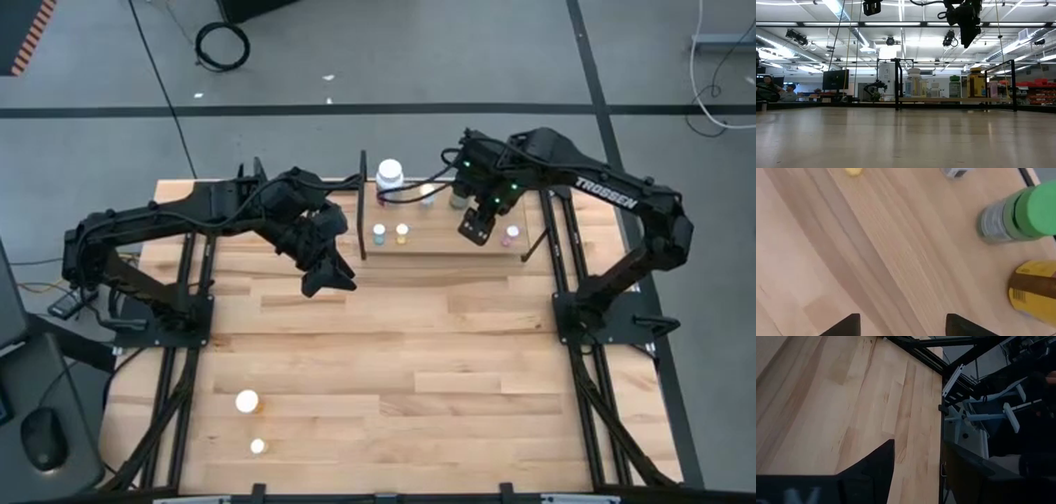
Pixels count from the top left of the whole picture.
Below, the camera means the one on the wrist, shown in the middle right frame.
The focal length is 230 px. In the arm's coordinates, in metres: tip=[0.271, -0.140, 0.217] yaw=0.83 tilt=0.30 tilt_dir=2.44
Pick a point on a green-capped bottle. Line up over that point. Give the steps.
Green-capped bottle: at (1028, 213)
Where the gripper would land: (892, 286)
Error right in the picture ≈ 0.108 m
Error up in the picture ≈ 0.072 m
Picture right, in the arm's axes = (cos(yaw), sin(yaw)) = (cos(0.83), sin(0.83)) = (0.675, 0.738)
Picture up, in the arm's axes = (-sin(yaw), cos(yaw)) = (-0.738, 0.675)
Move = error right · picture right + error up · picture up = 0.108 · (0.675, 0.738) + 0.072 · (-0.738, 0.675) = (0.020, 0.128) m
New position = tip + move = (0.271, -0.140) + (0.020, 0.128) = (0.291, -0.012) m
Length of the move = √(0.020² + 0.128²) = 0.130 m
Lined up already (within 0.02 m)? 0.130 ≥ 0.02, so no
